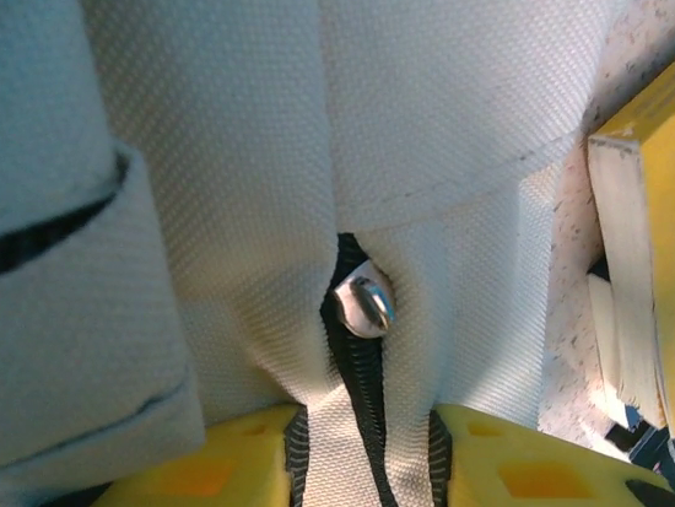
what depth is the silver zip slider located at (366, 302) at 3.2 in
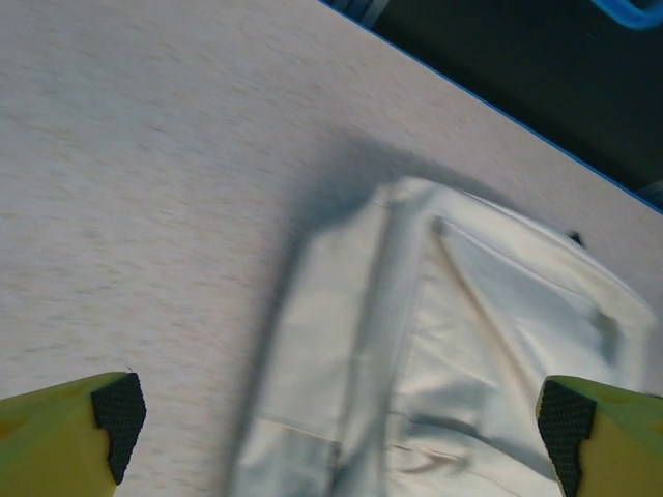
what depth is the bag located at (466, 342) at 10.9 in
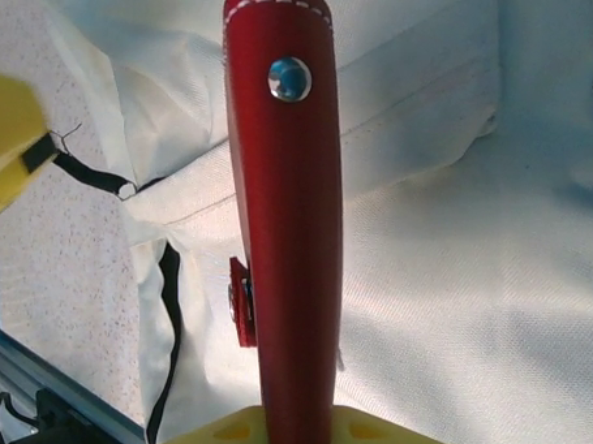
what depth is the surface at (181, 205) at 8.8 in
